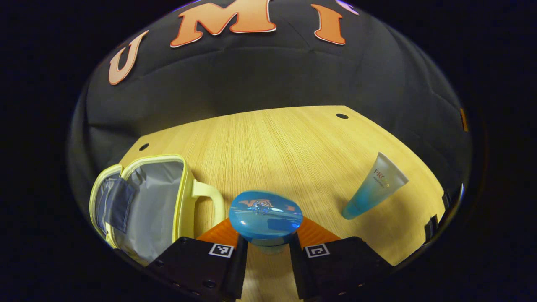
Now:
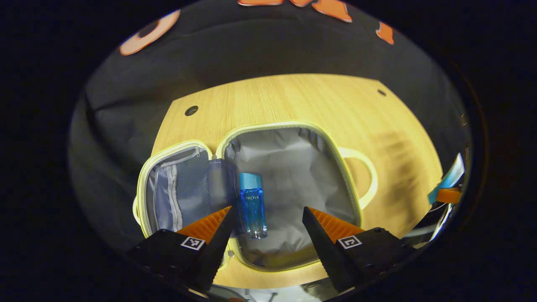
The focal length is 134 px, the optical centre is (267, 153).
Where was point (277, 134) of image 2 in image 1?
[164, 168]
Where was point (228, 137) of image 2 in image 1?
[134, 166]
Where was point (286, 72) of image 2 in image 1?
[223, 112]
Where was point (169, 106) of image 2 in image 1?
[136, 141]
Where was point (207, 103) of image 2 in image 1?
[156, 142]
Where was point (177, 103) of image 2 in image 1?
[141, 139]
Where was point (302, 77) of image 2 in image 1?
[240, 116]
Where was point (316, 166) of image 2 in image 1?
hidden
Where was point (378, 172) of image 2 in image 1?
hidden
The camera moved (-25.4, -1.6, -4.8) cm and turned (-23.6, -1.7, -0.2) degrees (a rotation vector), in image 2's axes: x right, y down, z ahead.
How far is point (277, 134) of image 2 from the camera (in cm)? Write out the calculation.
Same point in image 1: (164, 168)
Lens distortion: too large to triangulate
Depth ≈ 29.0 cm
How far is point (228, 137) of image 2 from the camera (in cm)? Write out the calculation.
Same point in image 1: (134, 166)
Lens distortion: too large to triangulate
Depth ≈ 26.6 cm
